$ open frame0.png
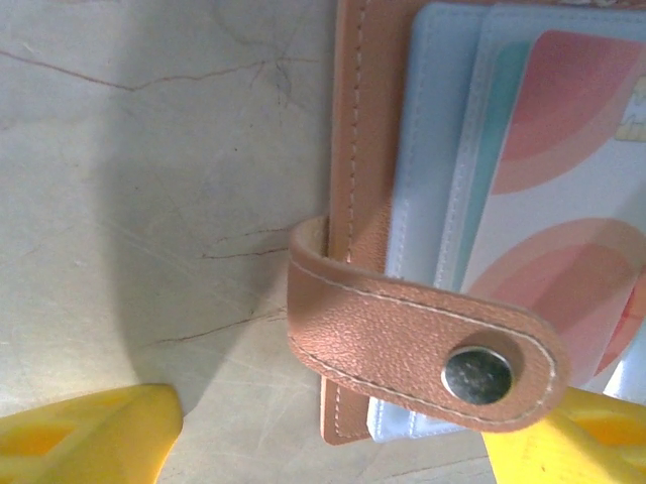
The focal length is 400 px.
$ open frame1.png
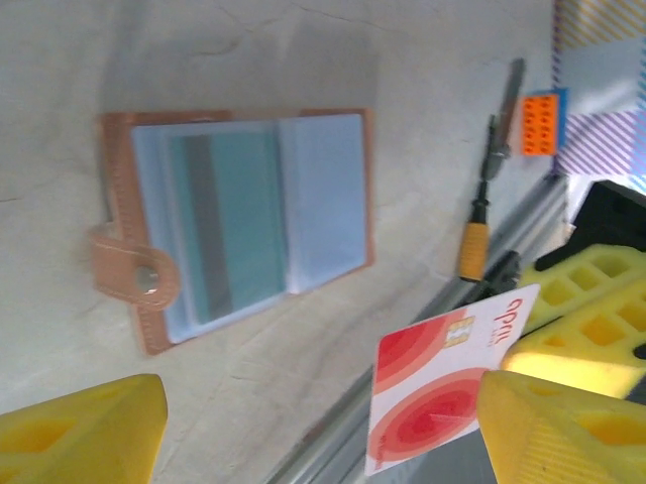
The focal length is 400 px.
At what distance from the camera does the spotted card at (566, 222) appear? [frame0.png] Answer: 0.076 meters.
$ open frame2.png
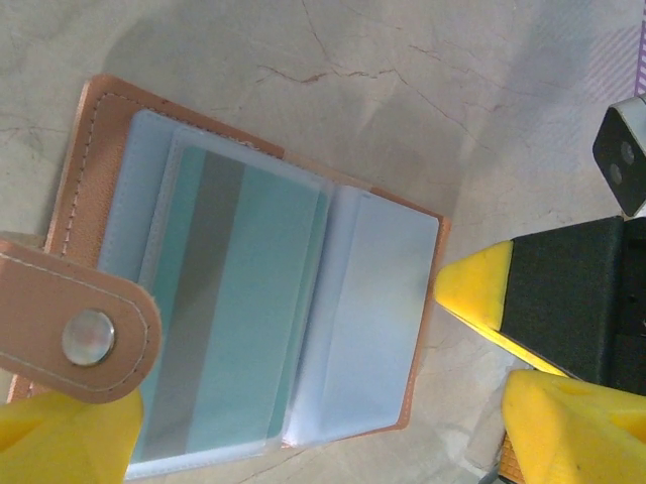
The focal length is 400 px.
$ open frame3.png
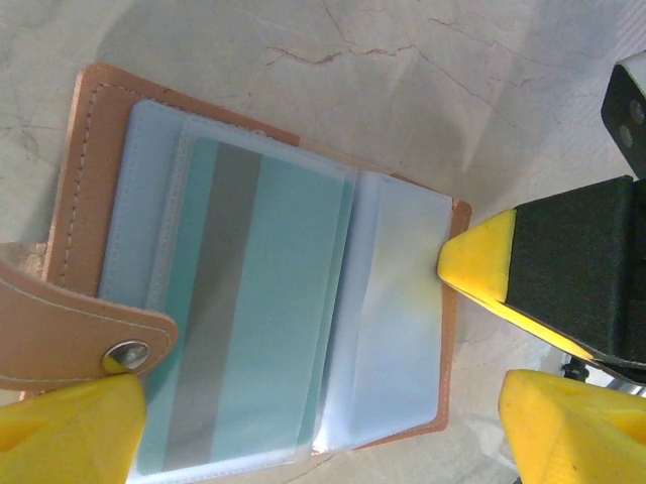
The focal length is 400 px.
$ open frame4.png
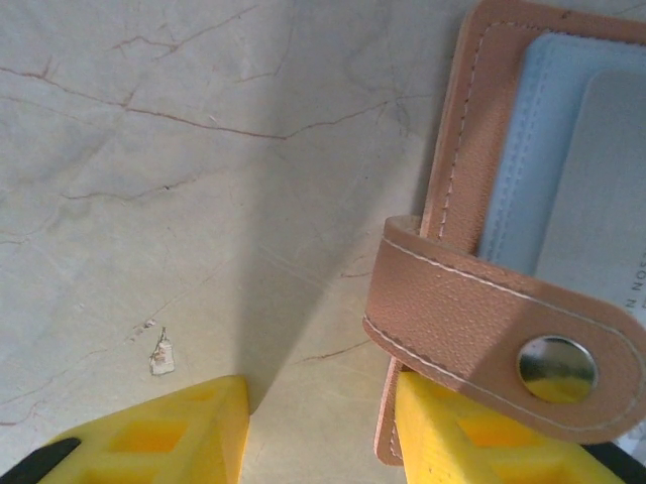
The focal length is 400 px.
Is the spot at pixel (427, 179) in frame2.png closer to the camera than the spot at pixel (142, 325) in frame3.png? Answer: No.
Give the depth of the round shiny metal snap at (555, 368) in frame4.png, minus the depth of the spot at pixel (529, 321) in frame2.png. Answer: -0.082 meters.
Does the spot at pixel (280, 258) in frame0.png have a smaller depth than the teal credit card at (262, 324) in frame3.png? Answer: Yes.
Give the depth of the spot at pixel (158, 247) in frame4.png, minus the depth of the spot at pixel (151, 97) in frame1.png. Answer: -0.081 meters.
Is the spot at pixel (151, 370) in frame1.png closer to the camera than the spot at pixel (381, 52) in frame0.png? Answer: No.
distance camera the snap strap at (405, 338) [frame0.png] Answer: 0.052 meters.
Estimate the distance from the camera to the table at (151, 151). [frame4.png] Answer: 0.076 meters.
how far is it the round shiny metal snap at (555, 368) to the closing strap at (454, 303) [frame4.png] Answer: 0.016 meters.
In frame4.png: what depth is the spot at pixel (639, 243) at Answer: 0.078 meters.
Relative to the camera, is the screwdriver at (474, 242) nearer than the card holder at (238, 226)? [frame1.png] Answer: No.
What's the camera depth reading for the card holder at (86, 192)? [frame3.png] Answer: 0.087 meters.
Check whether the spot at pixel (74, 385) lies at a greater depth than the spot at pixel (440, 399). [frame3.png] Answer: No.
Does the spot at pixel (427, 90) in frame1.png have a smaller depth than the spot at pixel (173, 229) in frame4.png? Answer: No.
